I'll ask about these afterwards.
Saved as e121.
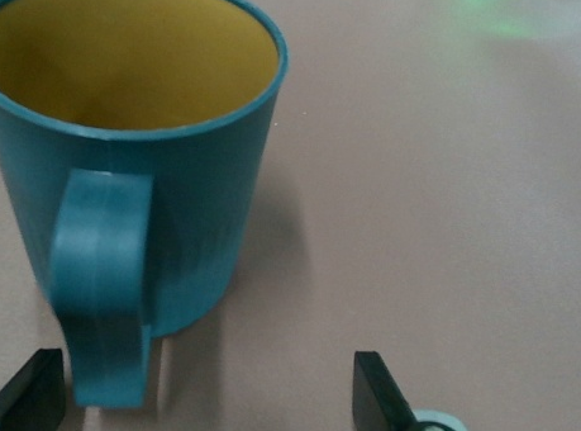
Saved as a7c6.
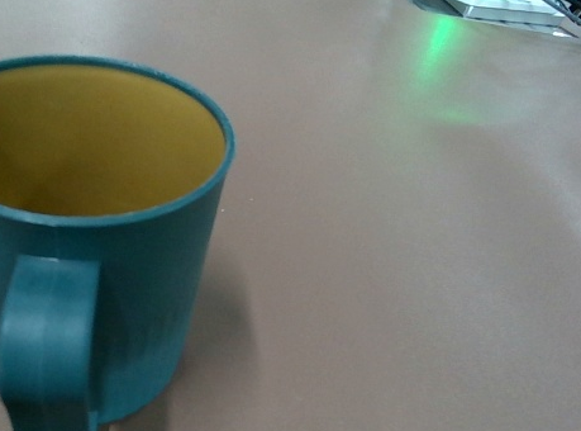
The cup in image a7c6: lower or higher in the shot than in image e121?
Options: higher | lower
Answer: lower
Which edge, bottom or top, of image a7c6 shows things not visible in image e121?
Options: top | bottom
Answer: top
